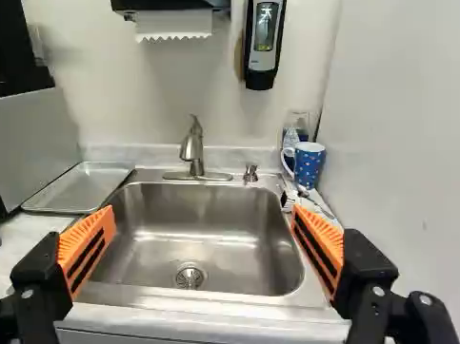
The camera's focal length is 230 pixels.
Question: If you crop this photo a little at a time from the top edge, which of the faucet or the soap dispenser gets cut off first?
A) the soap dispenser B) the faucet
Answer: A)

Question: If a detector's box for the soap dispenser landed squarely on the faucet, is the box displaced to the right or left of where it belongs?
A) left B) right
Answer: A)

